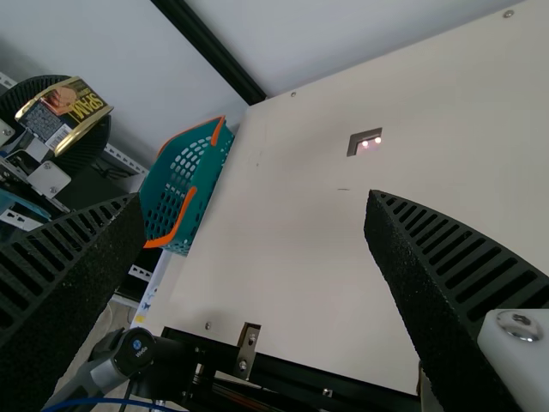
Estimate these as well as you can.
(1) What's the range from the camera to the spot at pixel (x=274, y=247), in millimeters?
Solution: About 609 millimeters
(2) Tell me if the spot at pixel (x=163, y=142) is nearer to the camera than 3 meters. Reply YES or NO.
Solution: YES
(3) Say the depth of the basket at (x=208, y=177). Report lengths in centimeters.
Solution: About 82.3 centimeters
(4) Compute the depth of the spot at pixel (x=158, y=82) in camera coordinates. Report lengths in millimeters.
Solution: About 1036 millimeters
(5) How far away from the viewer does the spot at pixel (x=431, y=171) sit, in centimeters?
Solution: About 48.8 centimeters
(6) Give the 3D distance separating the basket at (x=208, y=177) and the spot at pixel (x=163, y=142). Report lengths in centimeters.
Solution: About 62.3 centimeters
